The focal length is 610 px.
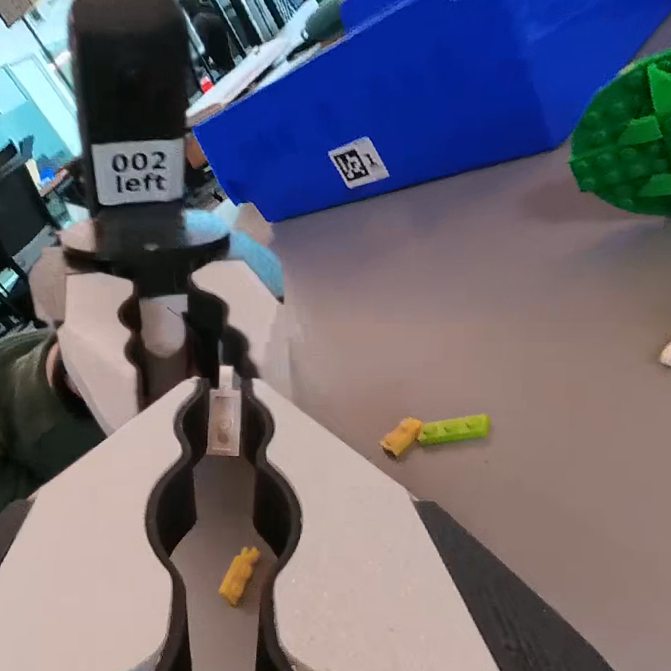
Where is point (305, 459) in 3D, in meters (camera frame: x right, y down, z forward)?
(-0.006, 0.022, 0.104)

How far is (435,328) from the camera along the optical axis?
0.963 feet

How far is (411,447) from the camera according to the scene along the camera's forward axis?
23.2 cm

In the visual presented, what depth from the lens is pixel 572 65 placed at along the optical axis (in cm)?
38.2

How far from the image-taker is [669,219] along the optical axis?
0.27 metres

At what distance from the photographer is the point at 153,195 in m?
0.28

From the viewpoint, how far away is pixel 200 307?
0.23 meters

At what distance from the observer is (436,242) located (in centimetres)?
36.6

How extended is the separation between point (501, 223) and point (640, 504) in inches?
7.81

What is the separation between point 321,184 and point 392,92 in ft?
0.35

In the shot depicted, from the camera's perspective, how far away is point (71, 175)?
411.8cm

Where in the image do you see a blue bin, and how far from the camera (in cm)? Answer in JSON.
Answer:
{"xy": [485, 80], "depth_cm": 37.0}

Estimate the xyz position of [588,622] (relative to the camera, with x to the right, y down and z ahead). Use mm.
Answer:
(59, 70, 150)
